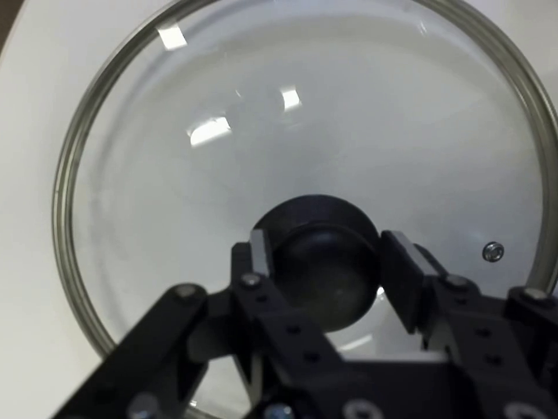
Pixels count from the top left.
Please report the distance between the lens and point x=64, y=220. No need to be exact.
21 cm

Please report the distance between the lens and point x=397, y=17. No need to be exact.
21 cm

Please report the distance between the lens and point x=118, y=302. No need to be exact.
26 cm

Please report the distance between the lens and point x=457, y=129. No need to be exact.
22 cm

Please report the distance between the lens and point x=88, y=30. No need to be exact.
21 cm

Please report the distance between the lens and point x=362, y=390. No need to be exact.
8 cm

